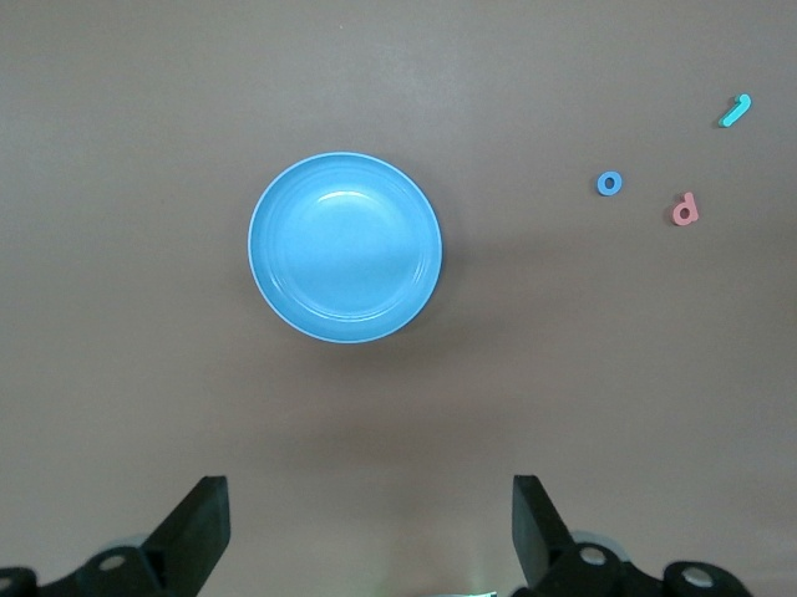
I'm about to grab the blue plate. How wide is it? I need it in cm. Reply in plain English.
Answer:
From the image, the width of the blue plate is estimated at 19.5 cm.
